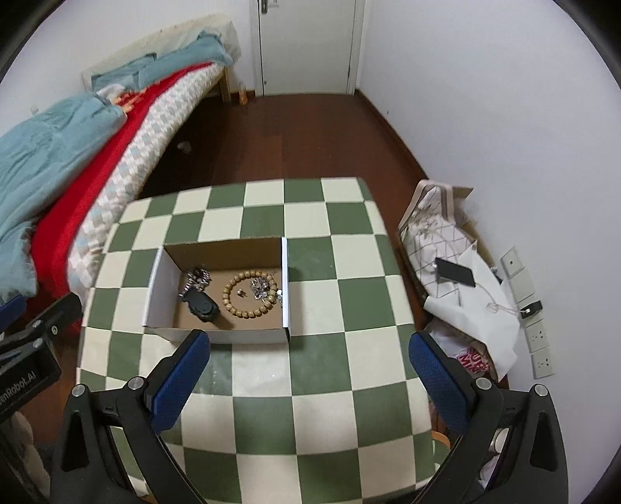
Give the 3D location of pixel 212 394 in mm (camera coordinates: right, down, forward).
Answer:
(-122, 166, 252)

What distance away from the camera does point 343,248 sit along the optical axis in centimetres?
37.2

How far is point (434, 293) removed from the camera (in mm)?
620

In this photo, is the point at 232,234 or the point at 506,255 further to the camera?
the point at 506,255

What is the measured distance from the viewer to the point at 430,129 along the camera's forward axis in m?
0.934

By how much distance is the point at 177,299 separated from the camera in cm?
31.4

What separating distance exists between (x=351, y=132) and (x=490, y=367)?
1.506m

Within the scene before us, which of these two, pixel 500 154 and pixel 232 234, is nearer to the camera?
pixel 232 234

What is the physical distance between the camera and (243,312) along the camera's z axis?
0.304 metres

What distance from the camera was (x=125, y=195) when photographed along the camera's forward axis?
470 mm

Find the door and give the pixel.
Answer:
[307,47]

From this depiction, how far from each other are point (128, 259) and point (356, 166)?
1142 mm

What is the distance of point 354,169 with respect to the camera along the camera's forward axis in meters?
1.176

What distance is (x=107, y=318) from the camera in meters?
0.287

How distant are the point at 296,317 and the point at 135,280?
0.283 m

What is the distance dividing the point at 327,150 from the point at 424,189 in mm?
779

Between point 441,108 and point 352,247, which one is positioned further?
point 441,108

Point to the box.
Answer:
[282,279]

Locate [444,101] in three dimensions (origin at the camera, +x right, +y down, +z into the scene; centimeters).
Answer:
(60.5, -72.3, 75.5)
